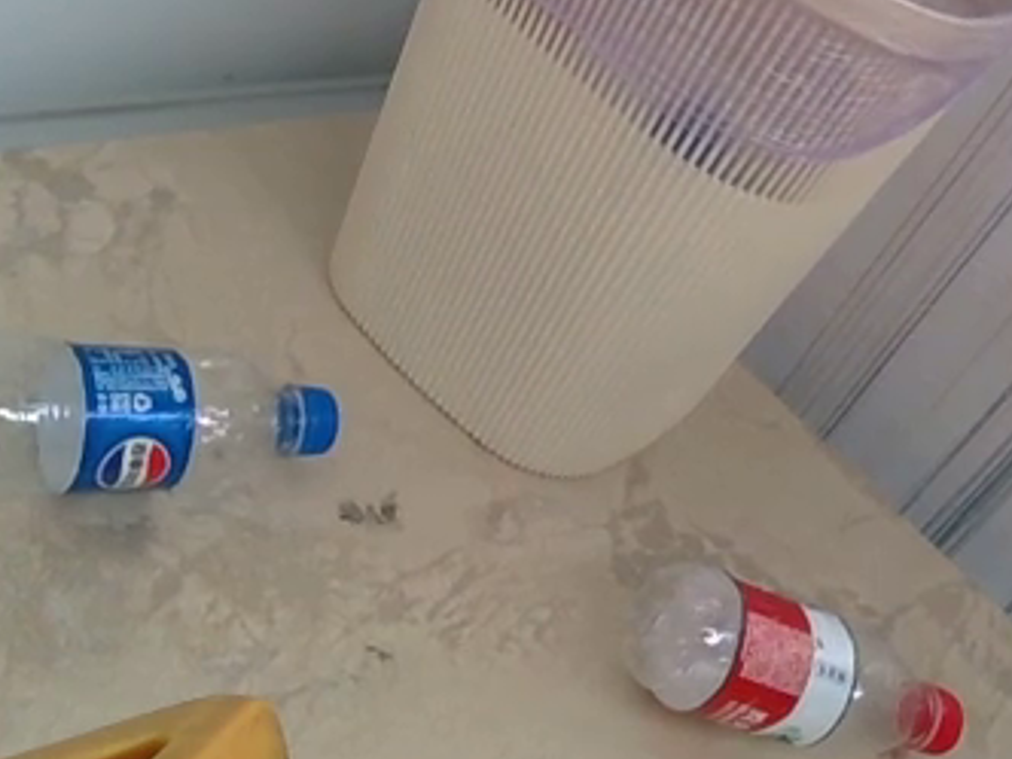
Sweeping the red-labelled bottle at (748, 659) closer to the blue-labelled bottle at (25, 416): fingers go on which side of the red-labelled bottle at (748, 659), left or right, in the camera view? right
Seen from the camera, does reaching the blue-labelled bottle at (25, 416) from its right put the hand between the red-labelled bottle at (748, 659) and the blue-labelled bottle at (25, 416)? yes
